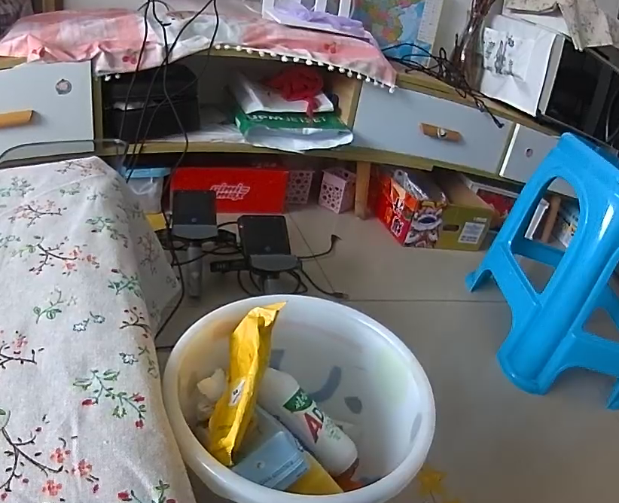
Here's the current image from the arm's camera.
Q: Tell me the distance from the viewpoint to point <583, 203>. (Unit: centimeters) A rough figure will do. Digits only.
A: 76
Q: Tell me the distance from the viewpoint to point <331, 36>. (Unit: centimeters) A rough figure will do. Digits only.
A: 99
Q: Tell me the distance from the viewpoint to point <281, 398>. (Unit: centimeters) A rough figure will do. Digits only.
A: 36
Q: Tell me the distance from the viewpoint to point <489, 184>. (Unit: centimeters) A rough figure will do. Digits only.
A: 132
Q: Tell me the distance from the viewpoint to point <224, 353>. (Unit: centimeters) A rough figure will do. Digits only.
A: 35
